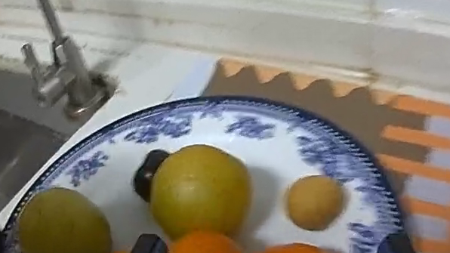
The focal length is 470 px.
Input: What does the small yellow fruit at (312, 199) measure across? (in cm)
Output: 2.8 centimeters
